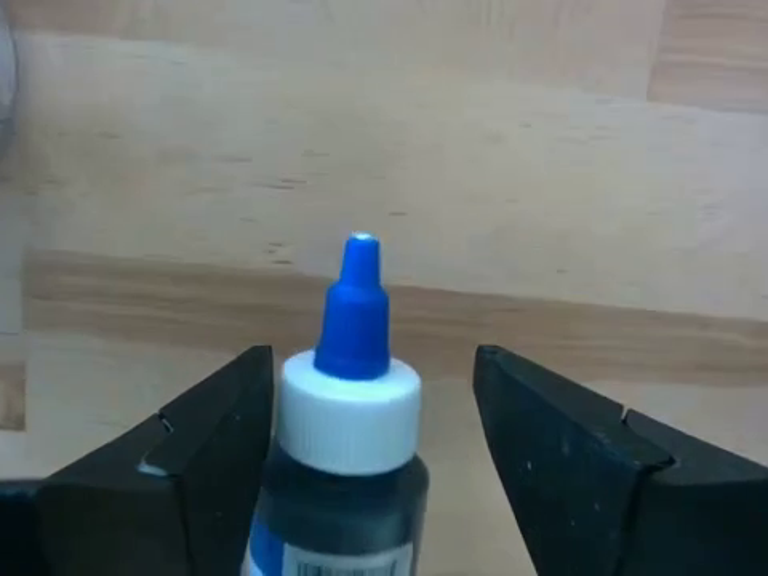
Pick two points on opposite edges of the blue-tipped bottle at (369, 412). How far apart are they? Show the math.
Real span ≈ 2.5 cm
Edges: (280, 399), (418, 420)
Apparent span = √((418 − 280)² + (420 − 399)²) = 140 px
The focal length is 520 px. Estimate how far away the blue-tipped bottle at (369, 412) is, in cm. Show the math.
Depth = focal length × real span / apparent span = 520 × 2.5 / 140 = 9.3 cm
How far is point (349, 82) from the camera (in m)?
0.107
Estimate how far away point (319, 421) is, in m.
0.088
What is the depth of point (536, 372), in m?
0.089
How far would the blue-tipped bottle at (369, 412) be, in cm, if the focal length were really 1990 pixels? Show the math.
Depth = focal length × real span / apparent span = 1990 × 2.5 / 140 = 35.5 cm
